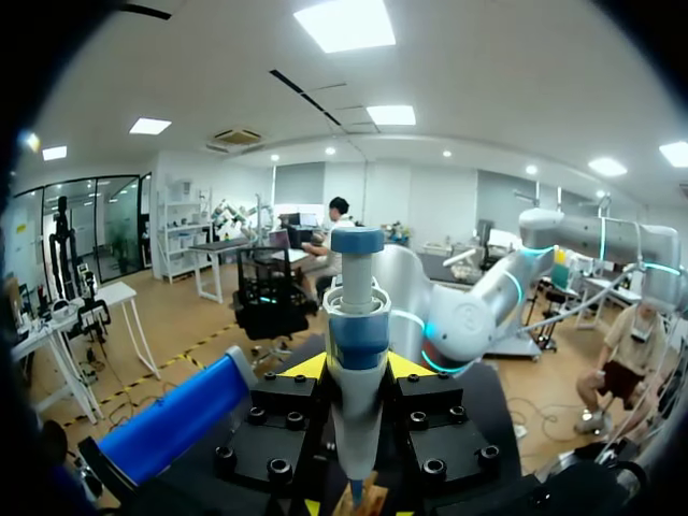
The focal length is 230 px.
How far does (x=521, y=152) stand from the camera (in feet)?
8.67

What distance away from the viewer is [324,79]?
1703mm

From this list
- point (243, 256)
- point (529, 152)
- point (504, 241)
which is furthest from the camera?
point (504, 241)

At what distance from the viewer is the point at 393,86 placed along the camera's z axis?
5.944 ft

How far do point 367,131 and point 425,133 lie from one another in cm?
97.0

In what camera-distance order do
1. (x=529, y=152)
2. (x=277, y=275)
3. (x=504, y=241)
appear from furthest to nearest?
(x=504, y=241) → (x=529, y=152) → (x=277, y=275)

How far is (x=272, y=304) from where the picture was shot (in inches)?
68.86

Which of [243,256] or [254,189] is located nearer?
[243,256]

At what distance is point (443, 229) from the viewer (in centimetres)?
484.3

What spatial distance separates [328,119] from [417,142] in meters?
1.55

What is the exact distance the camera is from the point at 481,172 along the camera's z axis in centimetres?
432.7

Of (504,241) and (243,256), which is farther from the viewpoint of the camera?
(504,241)

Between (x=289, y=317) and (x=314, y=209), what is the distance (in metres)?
4.66

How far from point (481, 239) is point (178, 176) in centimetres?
653.4

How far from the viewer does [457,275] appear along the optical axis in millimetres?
1732

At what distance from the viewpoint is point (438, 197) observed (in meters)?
4.74

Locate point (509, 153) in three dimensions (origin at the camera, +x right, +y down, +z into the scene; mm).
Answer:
(2565, -1920, 2794)

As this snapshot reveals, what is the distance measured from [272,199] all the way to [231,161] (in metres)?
1.85

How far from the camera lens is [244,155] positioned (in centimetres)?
408.4

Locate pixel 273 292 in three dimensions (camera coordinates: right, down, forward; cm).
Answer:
(-64.8, 19.6, 174.1)

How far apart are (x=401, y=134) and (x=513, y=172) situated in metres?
2.83

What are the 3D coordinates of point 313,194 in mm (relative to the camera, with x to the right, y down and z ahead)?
(-1083, -1958, 5710)
